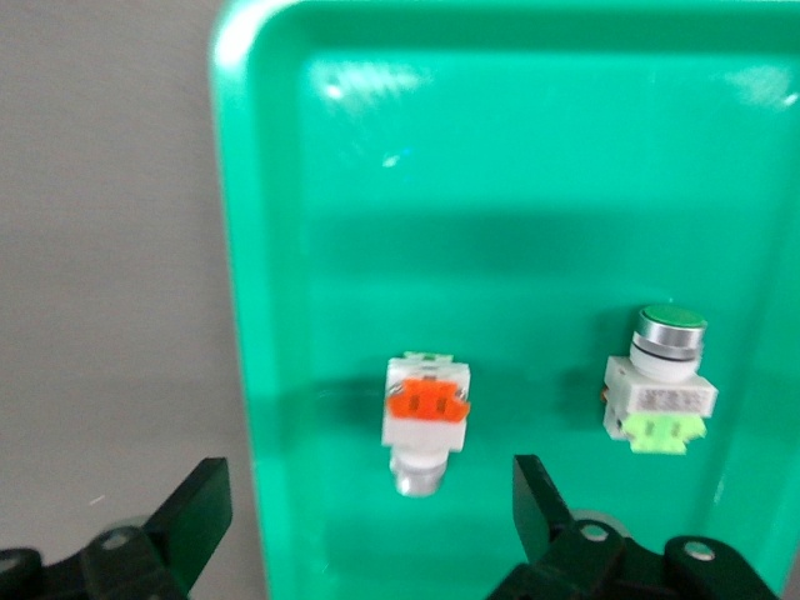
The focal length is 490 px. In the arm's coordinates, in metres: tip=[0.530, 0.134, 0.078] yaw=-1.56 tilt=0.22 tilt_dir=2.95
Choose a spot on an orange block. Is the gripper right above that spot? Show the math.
Orange block: pixel (425, 415)
Going straight down, the gripper lands at: (385, 410)
Gap right in the picture ≈ 0.018 m
Gap up in the picture ≈ -0.002 m
Picture right, in the arm's axes = (cos(yaw), sin(yaw)) = (cos(-1.56), sin(-1.56)) = (0.011, -1.000)
Picture up, in the arm's axes = (-sin(yaw), cos(yaw)) = (1.000, 0.011)
Move = gap right × picture right + gap up × picture up = 0.018 × (0.011, -1.000) + (-0.002) × (1.000, 0.011) = (-0.002, -0.018) m
Target = tip + move = (0.530, 0.134) + (-0.002, -0.018) = (0.528, 0.116) m
Length of the move = √((-0.002)² + (-0.018)²) = 0.018 m
Lined up (within 0.02 m)? 0.018 < 0.02, so yes
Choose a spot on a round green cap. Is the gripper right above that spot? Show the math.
Round green cap: pixel (675, 316)
Going straight down, the gripper lands at: (385, 410)
Gap right in the picture ≈ 0.128 m
Gap up in the picture ≈ 0.038 m
Picture right, in the arm's axes = (cos(yaw), sin(yaw)) = (cos(-1.56), sin(-1.56)) = (0.011, -1.000)
Picture up, in the arm's axes = (-sin(yaw), cos(yaw)) = (1.000, 0.011)
Move = gap right × picture right + gap up × picture up = 0.128 × (0.011, -1.000) + 0.038 × (1.000, 0.011) = (0.039, -0.128) m
Target = tip + move = (0.530, 0.134) + (0.039, -0.128) = (0.569, 0.006) m
Length of the move = √(0.039² + (-0.128)²) = 0.134 m
Lined up (within 0.02 m)? 0.134 ≥ 0.02, so no
